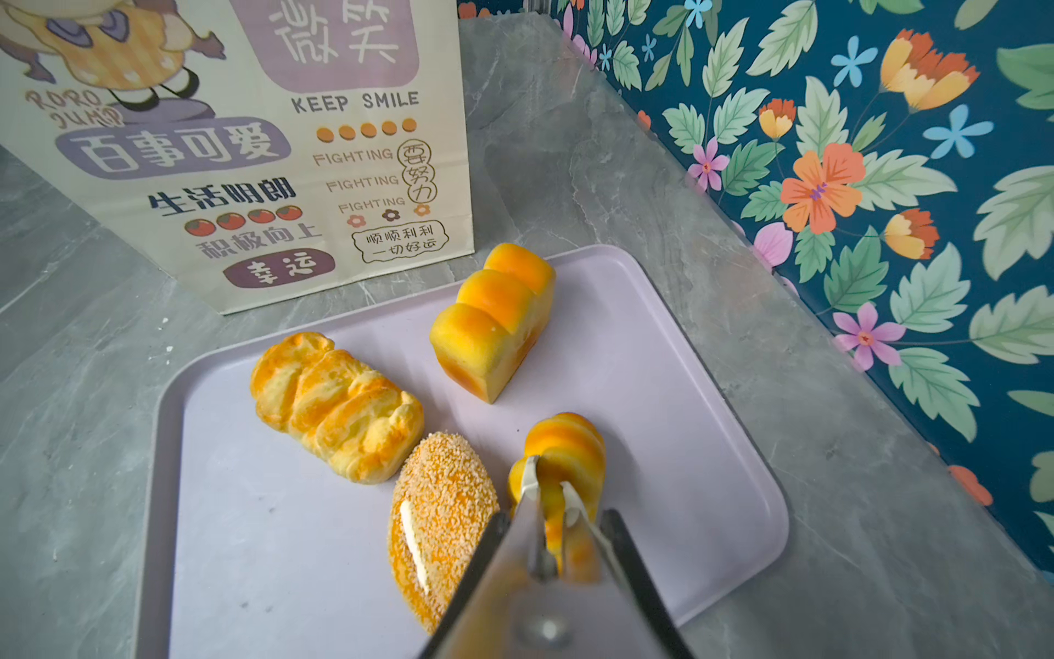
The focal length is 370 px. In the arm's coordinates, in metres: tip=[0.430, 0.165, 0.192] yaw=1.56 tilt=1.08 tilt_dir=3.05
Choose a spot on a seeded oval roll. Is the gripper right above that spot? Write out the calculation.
Seeded oval roll: at (441, 513)
Going straight down, the gripper lands at: (546, 531)
Offset right in the image ≈ -0.039 m
Offset up in the image ≈ 0.021 m
Image right, in the arm's axes = (cos(yaw), sin(yaw)) = (cos(1.56), sin(1.56)) = (0.011, 1.000)
Image up, in the arm's axes = (-sin(yaw), cos(yaw)) = (-1.000, 0.011)
Move = offset right × image right + offset up × image up = -0.039 × (0.011, 1.000) + 0.021 × (-1.000, 0.011) = (-0.021, -0.039) m
Goal = tip + move = (0.430, 0.165) + (-0.021, -0.039) = (0.409, 0.126) m
Distance to move = √((-0.021)² + (-0.039)²) = 0.044 m
Lined up (within 0.02 m)? 0.044 ≥ 0.02, so no
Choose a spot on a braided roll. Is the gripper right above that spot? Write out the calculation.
Braided roll: at (337, 405)
Going straight down, the gripper lands at: (546, 531)
Offset right in the image ≈ -0.114 m
Offset up in the image ≈ 0.079 m
Image right, in the arm's axes = (cos(yaw), sin(yaw)) = (cos(1.56), sin(1.56)) = (0.011, 1.000)
Image up, in the arm's axes = (-sin(yaw), cos(yaw)) = (-1.000, 0.011)
Move = offset right × image right + offset up × image up = -0.114 × (0.011, 1.000) + 0.079 × (-1.000, 0.011) = (-0.080, -0.113) m
Goal = tip + move = (0.430, 0.165) + (-0.080, -0.113) = (0.350, 0.052) m
Distance to move = √((-0.080)² + (-0.113)²) = 0.138 m
Lined up (within 0.02 m)? 0.138 ≥ 0.02, so no
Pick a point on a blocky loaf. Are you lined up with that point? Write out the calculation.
Blocky loaf: at (493, 319)
Going straight down, the gripper lands at: (546, 531)
Offset right in the image ≈ -0.020 m
Offset up in the image ≈ 0.127 m
Image right, in the arm's axes = (cos(yaw), sin(yaw)) = (cos(1.56), sin(1.56)) = (0.011, 1.000)
Image up, in the arm's axes = (-sin(yaw), cos(yaw)) = (-1.000, 0.011)
Move = offset right × image right + offset up × image up = -0.020 × (0.011, 1.000) + 0.127 × (-1.000, 0.011) = (-0.127, -0.019) m
Goal = tip + move = (0.430, 0.165) + (-0.127, -0.019) = (0.303, 0.146) m
Distance to move = √((-0.127)² + (-0.019)²) = 0.128 m
Lined up (within 0.02 m)? 0.128 ≥ 0.02, so no
